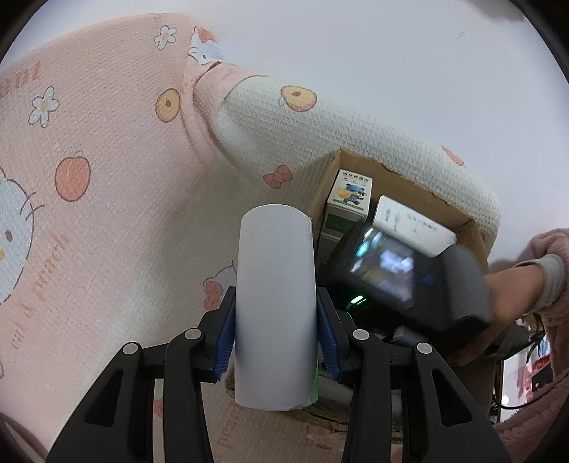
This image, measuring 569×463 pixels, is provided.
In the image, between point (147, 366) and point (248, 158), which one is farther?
point (248, 158)

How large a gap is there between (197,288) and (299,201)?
0.23m

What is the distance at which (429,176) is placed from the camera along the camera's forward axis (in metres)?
0.26

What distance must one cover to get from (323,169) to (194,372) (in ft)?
1.04

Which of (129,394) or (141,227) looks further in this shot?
(141,227)

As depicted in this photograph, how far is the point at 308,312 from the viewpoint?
9.9cm

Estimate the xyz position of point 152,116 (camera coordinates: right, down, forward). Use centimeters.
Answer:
(-22.2, -20.6, 28.6)

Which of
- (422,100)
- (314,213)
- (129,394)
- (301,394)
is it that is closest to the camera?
(129,394)

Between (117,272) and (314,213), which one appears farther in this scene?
(117,272)

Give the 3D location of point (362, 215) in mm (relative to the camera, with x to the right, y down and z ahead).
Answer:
(90, -24, 230)

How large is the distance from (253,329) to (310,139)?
0.28 metres

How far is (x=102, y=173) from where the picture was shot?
0.795ft

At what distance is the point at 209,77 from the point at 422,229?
412mm

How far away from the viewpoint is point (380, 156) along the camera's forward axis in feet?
0.90

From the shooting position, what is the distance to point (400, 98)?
274mm

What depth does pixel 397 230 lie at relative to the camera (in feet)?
0.82

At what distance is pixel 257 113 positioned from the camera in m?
0.30

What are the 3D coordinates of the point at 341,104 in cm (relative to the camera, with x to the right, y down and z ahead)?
(8.9, -19.6, 27.2)

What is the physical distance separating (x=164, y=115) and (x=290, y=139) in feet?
0.76

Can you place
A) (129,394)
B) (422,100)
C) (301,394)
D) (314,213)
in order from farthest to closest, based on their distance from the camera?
(422,100)
(314,213)
(301,394)
(129,394)

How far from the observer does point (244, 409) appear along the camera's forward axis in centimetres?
22.2

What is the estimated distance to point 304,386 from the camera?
84 millimetres

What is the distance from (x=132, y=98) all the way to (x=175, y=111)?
90 millimetres
